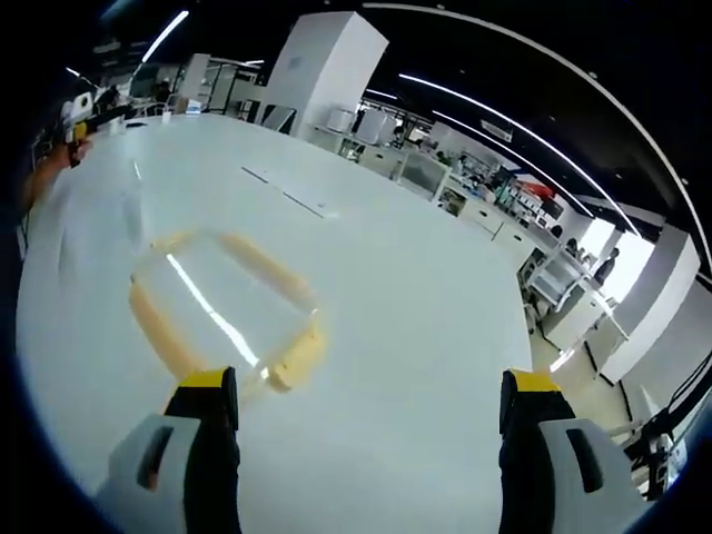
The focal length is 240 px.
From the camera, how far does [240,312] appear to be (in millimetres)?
207

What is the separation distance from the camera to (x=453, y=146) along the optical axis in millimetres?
5148

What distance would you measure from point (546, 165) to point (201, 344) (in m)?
6.828

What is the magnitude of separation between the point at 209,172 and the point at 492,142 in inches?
250.28

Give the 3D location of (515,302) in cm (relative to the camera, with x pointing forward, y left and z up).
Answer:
(49.3, -35.5, -7.4)

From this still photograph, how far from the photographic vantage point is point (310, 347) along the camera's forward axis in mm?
207

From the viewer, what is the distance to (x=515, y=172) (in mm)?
4795

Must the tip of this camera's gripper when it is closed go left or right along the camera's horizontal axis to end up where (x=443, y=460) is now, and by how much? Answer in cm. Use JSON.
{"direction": "right", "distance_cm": 5.7}

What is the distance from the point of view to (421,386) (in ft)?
0.728

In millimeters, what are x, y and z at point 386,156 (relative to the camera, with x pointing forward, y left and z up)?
(2489, -193, 1331)

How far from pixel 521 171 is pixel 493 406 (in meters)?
6.433

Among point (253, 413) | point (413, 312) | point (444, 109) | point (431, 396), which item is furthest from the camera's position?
point (444, 109)

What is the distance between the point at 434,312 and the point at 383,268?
10.5cm

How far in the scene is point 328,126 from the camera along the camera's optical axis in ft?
9.569

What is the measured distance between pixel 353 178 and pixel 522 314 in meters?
0.650

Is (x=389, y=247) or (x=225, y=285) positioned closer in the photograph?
(x=225, y=285)

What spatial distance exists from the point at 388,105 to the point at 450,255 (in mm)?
6201

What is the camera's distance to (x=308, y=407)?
0.538 feet

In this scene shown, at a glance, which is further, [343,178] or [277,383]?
[343,178]

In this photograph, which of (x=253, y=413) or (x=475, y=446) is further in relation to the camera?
(x=475, y=446)

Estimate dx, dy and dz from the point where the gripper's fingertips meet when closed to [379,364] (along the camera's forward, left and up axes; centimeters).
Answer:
(10.0, 0.1, -4.0)

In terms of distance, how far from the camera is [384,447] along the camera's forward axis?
0.157 meters

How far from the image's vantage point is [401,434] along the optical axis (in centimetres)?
17.1

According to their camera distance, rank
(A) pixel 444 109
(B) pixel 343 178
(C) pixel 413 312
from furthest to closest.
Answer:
(A) pixel 444 109, (B) pixel 343 178, (C) pixel 413 312

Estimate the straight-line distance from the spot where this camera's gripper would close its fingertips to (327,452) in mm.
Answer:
94

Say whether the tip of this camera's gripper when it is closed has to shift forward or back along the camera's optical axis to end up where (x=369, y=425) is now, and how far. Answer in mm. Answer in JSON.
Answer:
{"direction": "forward", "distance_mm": 43}

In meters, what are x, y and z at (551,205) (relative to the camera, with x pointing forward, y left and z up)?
(4.292, -4.391, 1.607)
